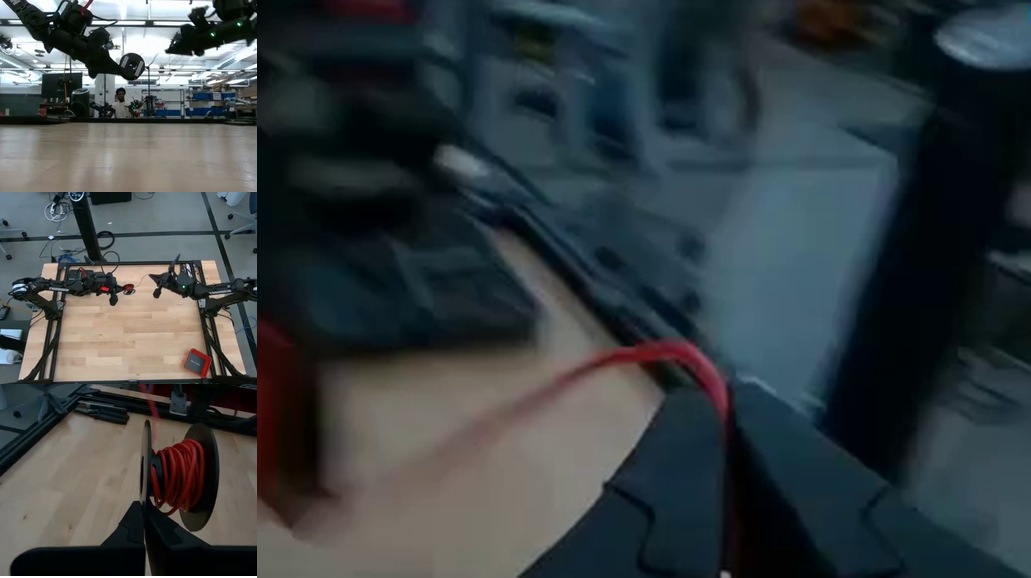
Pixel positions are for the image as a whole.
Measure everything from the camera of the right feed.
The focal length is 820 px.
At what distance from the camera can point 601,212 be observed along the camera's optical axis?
2.375 meters

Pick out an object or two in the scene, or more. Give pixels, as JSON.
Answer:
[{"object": "red cord", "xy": [701, 368]}]

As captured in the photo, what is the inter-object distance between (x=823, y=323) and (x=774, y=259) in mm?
391

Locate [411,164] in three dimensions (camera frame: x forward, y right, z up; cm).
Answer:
(29.1, -8.3, 4.5)

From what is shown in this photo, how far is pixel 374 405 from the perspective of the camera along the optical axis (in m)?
0.452

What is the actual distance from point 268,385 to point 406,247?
1.212 ft

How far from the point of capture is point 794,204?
3.208 metres

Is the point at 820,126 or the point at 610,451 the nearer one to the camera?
the point at 610,451

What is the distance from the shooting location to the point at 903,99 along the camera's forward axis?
4.967 m

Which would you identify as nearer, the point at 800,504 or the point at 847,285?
the point at 800,504

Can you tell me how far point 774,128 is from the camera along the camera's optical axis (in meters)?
4.130

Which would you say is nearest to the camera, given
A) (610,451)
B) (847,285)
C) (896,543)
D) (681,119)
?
(896,543)

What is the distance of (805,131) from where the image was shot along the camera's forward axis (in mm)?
4192

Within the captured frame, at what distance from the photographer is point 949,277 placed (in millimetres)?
888

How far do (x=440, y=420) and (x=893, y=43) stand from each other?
521.5 centimetres

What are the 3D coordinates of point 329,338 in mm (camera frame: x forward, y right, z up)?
(472, -182, -28)

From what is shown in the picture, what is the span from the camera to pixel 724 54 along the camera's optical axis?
6.839 feet

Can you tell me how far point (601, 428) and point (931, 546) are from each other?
1.362ft
